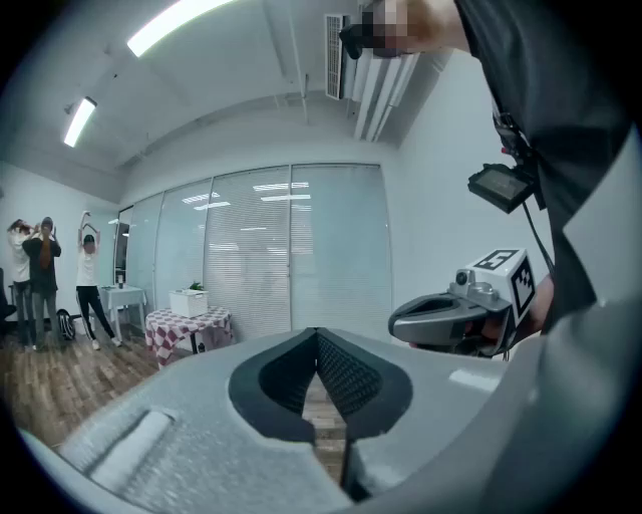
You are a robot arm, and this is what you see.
<question>How far is the basket at pixel (190, 301) away from point (279, 241)?
A. 4.89 m B. 1.07 m C. 10.46 m D. 2.29 m</question>
<answer>B.</answer>
<question>How far is point (423, 263) away from point (324, 135)?
A. 3.93 m B. 7.71 m C. 15.12 m D. 2.00 m</question>
<answer>D.</answer>
<question>How far is point (304, 199) away from point (234, 139)?
A. 2.81 m B. 0.89 m C. 1.59 m D. 4.98 m</question>
<answer>C.</answer>
<question>How far is point (349, 264) away from point (244, 233)?
A. 4.47 m B. 2.38 m C. 0.67 m D. 1.27 m</question>
<answer>D.</answer>
<question>Work out whether point (304, 199) or the basket at pixel (190, 301) is the more distant one.
A. the basket at pixel (190, 301) B. point (304, 199)</question>
<answer>B.</answer>
<question>Quick one: depth of point (324, 135)?
A. 1.72 m B. 0.82 m</question>
<answer>A.</answer>
<question>From this vantage point, how far off is point (234, 139)?
A. 4.92 m B. 2.96 m C. 1.07 m D. 1.78 m</question>
<answer>D.</answer>
